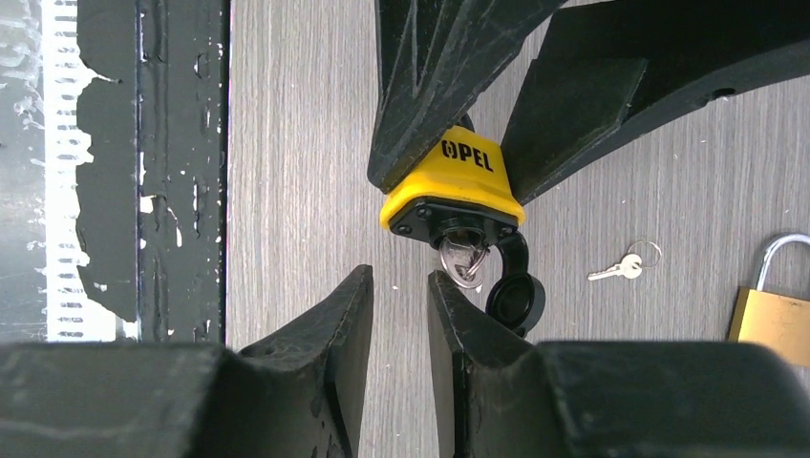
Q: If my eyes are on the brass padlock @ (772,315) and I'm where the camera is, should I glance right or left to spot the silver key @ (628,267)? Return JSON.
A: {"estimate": "left"}
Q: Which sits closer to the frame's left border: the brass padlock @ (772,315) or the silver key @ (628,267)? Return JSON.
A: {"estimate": "the silver key"}
